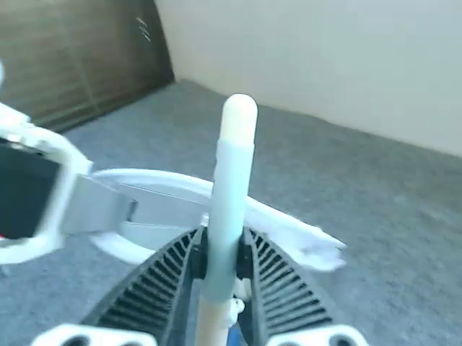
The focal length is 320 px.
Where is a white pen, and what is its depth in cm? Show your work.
Location: (232, 166)
Opposite edges: (208, 218), (243, 223)
Apparent span = sqrt((243 - 208)^2 + (223 - 218)^2) = 35 px
Real span: about 1.3 cm
Distance from the camera = focal length * real span / apparent span = 320 * 1.3 / 35 = 11.9 cm
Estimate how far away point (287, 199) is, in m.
0.39
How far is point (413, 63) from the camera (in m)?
0.41
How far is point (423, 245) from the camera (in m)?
0.32
